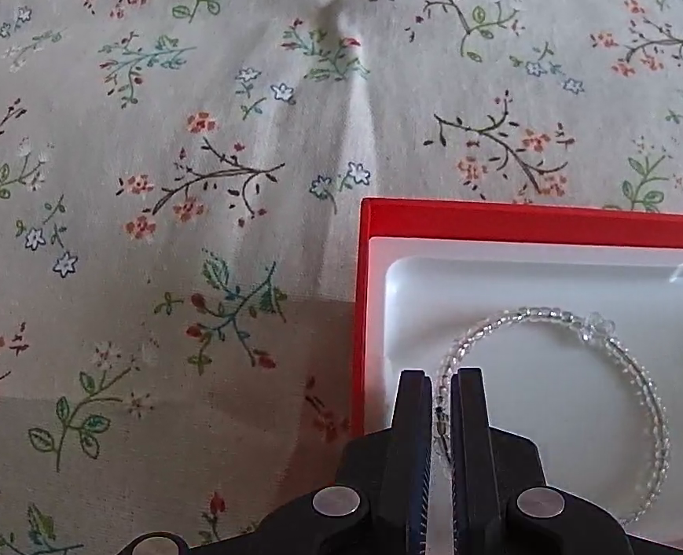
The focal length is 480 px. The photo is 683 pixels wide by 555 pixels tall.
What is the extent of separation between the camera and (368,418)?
124mm

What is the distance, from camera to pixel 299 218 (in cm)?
19.7

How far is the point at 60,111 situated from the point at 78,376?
11.8cm

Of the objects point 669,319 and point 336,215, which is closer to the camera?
point 669,319

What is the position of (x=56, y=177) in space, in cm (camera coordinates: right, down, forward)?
(-11.4, -3.6, 20.6)

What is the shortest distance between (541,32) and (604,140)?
0.065 metres

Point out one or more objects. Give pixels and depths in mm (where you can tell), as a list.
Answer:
- red box (604, 226): 141 mm
- clear bead bracelet (526, 316)

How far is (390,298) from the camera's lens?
0.475 feet

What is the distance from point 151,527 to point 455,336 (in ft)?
0.339

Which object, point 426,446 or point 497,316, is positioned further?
point 497,316

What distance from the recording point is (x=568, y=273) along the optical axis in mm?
149

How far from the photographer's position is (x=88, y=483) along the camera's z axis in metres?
0.156

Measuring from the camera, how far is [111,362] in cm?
17.4

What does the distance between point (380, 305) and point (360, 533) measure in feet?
0.236

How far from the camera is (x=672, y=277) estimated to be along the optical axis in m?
0.148

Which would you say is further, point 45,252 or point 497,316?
point 45,252

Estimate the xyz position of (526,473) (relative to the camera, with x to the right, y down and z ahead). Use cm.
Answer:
(2.8, 3.2, 8.5)

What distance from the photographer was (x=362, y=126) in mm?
212
